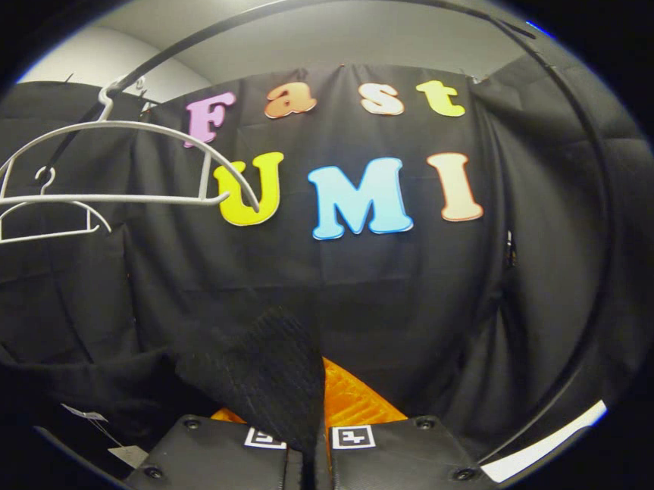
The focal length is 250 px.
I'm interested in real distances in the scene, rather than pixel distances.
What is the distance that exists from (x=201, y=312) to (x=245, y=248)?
44.4cm

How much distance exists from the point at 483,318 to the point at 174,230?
1497 mm

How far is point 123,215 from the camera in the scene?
101.9 centimetres

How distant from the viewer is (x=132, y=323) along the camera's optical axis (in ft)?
3.251

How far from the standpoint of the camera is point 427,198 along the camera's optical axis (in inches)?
34.35

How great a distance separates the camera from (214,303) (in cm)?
103.8

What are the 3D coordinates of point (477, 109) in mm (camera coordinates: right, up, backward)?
(751, 757, -834)

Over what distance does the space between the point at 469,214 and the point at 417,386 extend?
879mm

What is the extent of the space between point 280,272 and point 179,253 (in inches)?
21.12

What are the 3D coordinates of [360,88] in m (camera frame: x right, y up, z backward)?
(0.173, 0.835, -0.917)

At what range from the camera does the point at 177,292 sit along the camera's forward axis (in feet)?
3.433

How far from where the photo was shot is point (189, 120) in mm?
1037

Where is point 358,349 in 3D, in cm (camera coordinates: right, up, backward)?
(13.5, -47.3, -89.1)

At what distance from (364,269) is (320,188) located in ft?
1.322

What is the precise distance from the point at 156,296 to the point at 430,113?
171.2cm

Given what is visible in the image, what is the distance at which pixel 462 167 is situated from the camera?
831mm

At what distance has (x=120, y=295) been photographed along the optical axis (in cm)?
93.5

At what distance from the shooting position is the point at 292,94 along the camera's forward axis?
0.983m
